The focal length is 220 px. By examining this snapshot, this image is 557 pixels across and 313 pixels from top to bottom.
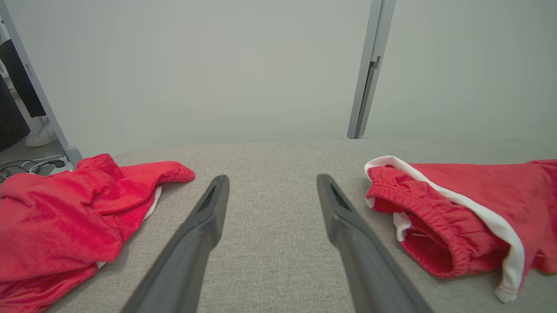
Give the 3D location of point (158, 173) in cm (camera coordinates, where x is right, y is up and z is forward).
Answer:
(-16.0, -2.3, 29.2)

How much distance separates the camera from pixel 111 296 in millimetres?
190

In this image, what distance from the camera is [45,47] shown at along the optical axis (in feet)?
1.905

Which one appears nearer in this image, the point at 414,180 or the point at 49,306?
the point at 49,306

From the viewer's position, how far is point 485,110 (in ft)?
2.569

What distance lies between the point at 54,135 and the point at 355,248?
200.2cm

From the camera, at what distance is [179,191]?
31.5 cm

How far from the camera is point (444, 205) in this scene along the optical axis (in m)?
0.210

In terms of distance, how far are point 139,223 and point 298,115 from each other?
587 millimetres

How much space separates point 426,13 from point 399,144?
0.456 m

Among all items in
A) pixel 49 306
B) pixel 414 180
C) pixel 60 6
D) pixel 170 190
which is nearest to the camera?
pixel 49 306

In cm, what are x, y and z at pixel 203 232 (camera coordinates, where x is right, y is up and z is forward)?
(-2.6, -2.6, 7.5)

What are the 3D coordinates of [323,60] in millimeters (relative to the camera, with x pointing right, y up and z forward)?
(134, 286, 671)

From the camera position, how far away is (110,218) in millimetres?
230

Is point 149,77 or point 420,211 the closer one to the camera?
point 420,211

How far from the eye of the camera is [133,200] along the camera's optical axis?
266mm

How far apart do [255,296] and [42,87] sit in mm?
880

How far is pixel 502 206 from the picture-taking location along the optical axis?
21.1cm

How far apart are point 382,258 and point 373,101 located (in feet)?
2.553

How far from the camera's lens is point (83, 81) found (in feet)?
2.089

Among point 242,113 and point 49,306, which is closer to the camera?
point 49,306

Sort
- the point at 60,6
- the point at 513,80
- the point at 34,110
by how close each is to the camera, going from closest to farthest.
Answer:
the point at 60,6 < the point at 513,80 < the point at 34,110

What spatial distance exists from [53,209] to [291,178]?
27.6 cm
